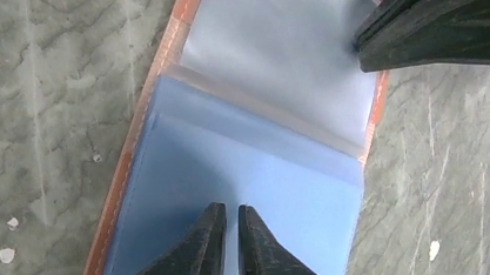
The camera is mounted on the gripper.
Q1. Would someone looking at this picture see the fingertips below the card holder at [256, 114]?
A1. yes

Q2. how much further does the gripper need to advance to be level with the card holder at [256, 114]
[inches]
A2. 1.3 inches

